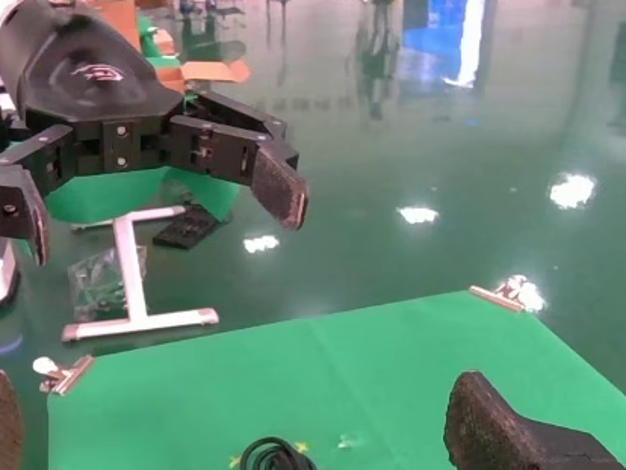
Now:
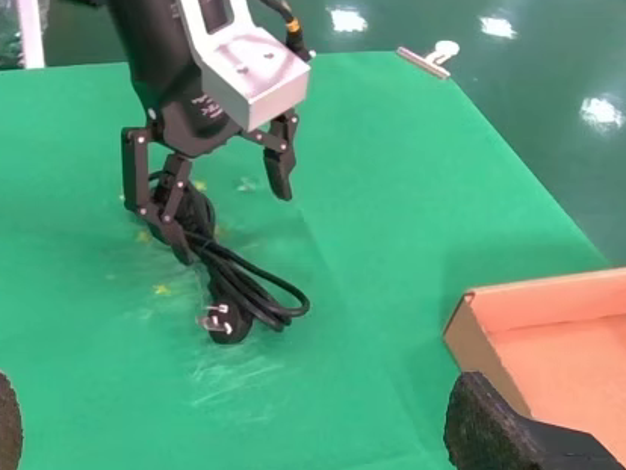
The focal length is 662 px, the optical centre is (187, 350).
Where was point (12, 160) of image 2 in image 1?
[132, 438]
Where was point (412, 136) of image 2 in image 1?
[498, 373]
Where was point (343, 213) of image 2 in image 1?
[443, 461]
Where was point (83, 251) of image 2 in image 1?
out of view
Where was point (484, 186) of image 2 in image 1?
[582, 417]
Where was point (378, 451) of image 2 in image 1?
out of view
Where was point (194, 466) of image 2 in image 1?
out of view
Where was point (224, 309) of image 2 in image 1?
out of view
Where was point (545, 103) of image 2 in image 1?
out of view
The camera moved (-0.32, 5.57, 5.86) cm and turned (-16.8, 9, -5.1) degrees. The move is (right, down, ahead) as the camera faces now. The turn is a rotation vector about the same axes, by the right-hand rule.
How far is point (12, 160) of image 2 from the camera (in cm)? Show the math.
Match in image 1: (132, 438)
Lens distortion: small
With the camera's turn undone = (132, 438) rotated by (16.8, -9, 5.1) degrees = (25, 232)
Shift in y = 232 − 160 = 72 px
Pixels from centre = 232 − 350 = -118 px
Depth = (focal length × move down − pixels from centre × move ahead) ÷ shift = (662 × 5.57 − (-118) × 5.86) ÷ 72 = (3687.34 − (-691.48)) ÷ 72 = 4378.82 ÷ 72 = 60.8 cm
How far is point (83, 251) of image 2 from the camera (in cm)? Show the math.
Match in image 1: out of view, so can't triangulate
Depth ≈ 53.0 cm
